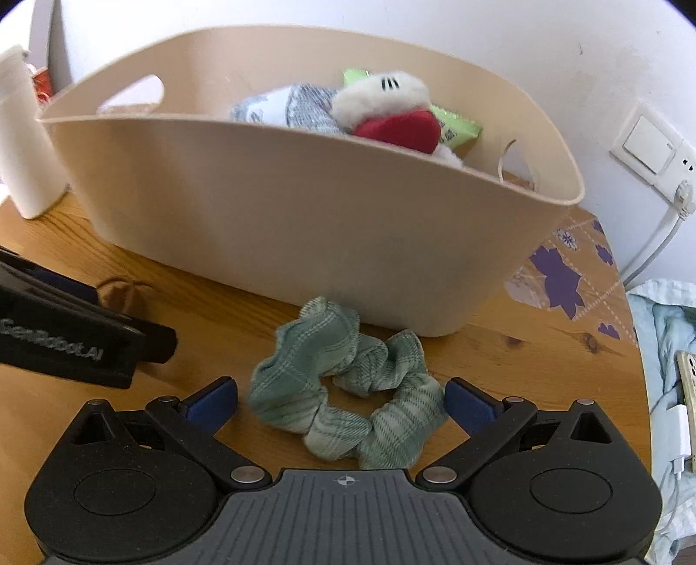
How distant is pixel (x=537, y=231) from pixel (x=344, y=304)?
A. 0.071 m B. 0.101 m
B.

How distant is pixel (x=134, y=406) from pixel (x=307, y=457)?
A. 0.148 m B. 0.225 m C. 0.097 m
C.

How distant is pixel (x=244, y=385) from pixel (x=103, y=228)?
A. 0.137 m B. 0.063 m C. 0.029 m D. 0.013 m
A.

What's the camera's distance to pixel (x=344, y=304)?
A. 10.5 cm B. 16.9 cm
B.

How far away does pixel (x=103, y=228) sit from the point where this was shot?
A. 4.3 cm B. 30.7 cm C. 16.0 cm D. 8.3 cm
C.

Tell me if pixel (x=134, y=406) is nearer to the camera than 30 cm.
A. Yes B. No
A.

